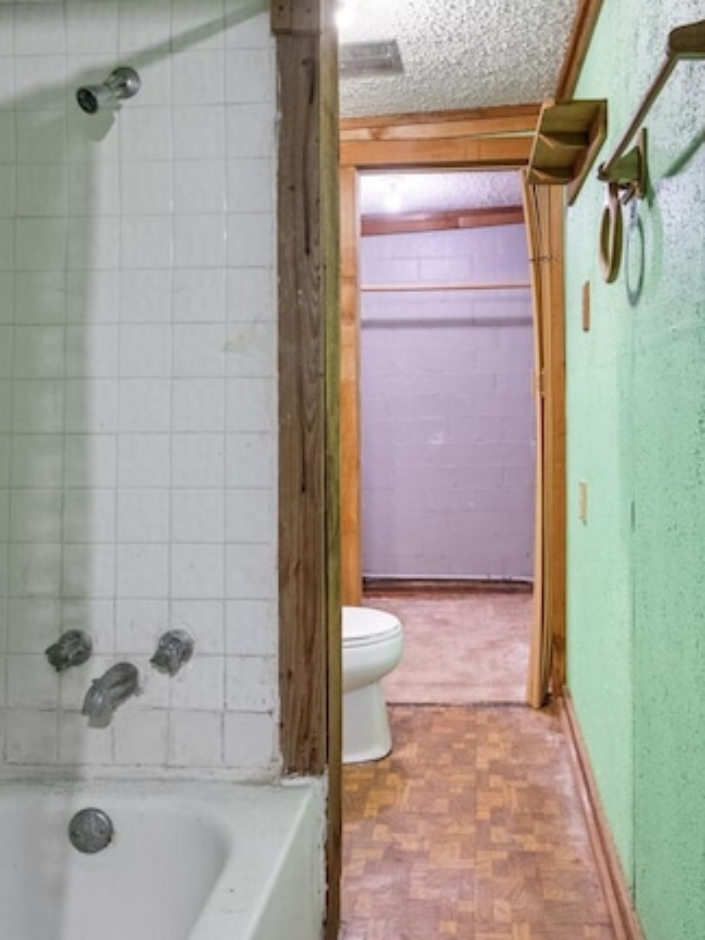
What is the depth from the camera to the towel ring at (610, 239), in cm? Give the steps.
Edges: (610, 183), (610, 283)
Real size parallel to the image plane ≈ 21.4 cm
Size in pixels = 283 − 183 = 100 px
Focal length ≈ 750 px
Distance from the camera = focal length × real size ÷ size in pixels = 750 × 21.4 ÷ 100 = 160.5 cm
